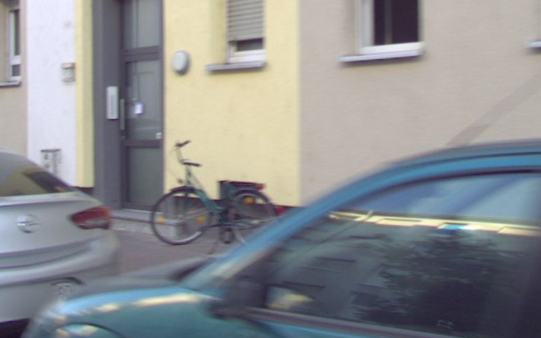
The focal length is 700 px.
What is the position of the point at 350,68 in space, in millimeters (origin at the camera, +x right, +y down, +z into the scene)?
(760, -927, 6637)

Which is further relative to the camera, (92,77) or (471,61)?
(92,77)

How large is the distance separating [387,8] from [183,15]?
234 centimetres

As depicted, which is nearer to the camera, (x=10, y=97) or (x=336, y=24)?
(x=336, y=24)

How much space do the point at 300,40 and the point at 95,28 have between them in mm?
3529

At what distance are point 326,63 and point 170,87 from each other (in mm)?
2213

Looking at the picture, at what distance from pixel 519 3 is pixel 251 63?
10.1 feet

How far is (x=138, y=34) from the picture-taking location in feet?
30.3

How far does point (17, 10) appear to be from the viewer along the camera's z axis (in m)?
10.8

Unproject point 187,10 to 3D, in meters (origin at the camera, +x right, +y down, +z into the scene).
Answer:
(-0.96, -1.79, 7.98)

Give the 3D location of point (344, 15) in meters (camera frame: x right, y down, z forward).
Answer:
(0.71, -1.44, 6.70)

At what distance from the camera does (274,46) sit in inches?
284

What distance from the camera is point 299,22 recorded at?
23.0ft

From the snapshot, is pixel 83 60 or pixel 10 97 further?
pixel 10 97

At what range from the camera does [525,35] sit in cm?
565

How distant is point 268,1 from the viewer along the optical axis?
24.8 ft

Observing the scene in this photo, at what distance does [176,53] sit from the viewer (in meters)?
8.11

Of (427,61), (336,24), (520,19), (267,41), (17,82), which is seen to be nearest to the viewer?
(520,19)

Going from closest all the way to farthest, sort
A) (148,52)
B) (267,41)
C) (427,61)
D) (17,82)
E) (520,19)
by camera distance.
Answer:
(520,19) < (427,61) < (267,41) < (148,52) < (17,82)

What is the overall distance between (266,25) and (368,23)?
1.05m

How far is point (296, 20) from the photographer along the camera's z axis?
23.1 feet

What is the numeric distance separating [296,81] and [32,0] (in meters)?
4.97

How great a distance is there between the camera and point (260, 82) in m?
7.38
